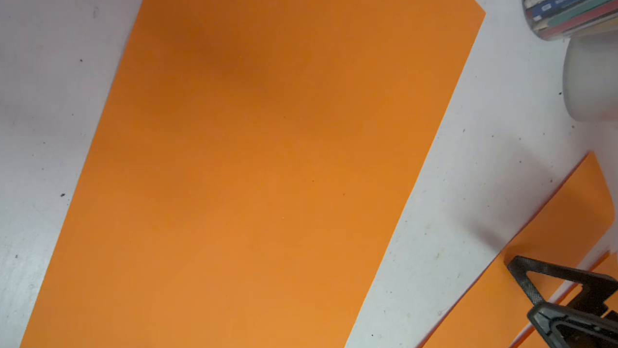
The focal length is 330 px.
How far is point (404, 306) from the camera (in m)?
0.275
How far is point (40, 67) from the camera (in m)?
0.147
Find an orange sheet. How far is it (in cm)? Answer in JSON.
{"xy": [305, 30], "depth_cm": 19.1}
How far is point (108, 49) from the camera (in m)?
0.155
